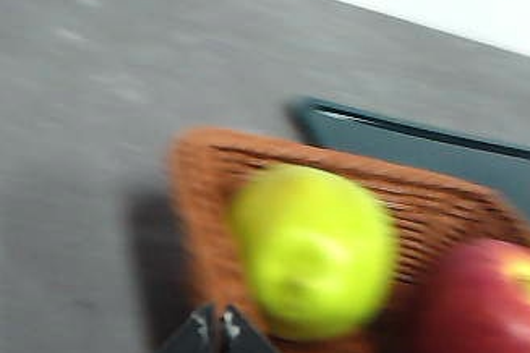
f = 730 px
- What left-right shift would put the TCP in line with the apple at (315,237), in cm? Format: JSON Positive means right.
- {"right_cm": 3.6}
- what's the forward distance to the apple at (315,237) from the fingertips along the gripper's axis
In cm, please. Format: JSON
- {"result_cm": 13.1}
